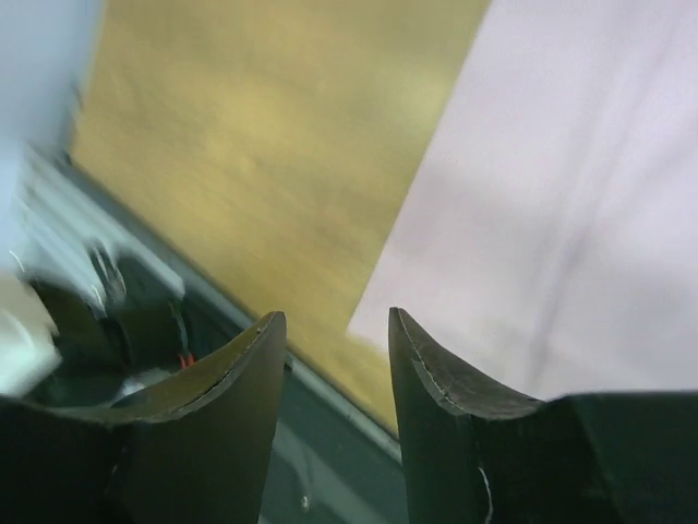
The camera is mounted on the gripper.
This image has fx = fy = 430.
Looking through the camera, the surface at (377, 405) is about 0.30 meters away.
The surface at (329, 235) is farther from the camera than the surface at (472, 342) by 0.04 meters.
Looking at the surface at (573, 38) and the surface at (148, 161), the one further back is the surface at (148, 161).
In camera coordinates, the surface at (441, 90) has a depth of 0.26 meters.
The surface at (472, 342) and the surface at (148, 161) sit about 0.32 meters from each other.
distance from the surface at (573, 38) to the surface at (557, 325) is roughly 0.15 meters
In camera coordinates, the surface at (557, 325) has a depth of 0.24 meters.
